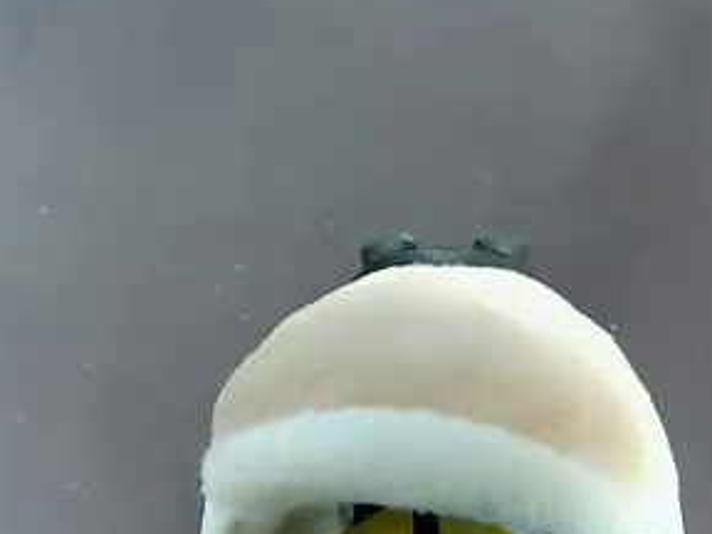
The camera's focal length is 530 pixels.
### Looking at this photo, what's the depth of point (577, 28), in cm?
16.9 cm

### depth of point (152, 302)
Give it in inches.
7.0 in

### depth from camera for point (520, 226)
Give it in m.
0.158 m

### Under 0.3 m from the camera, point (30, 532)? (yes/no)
Yes

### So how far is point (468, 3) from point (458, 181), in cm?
7.5 cm

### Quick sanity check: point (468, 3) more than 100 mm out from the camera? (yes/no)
Yes

